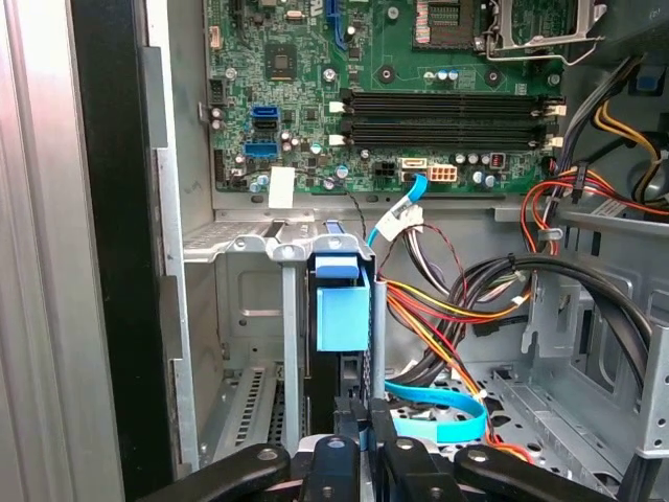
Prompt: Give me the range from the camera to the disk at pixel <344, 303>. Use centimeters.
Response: It's roughly 16.3 cm from the lens.

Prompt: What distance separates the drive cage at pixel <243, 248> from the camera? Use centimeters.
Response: Roughly 15.6 cm from the viewpoint.

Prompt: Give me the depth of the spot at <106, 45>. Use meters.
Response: Its depth is about 0.126 m.

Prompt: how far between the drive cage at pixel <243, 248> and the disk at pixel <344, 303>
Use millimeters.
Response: Estimated: 45 mm.

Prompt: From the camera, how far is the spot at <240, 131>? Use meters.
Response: Somewhere near 0.279 m.

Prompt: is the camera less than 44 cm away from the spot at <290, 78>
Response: Yes

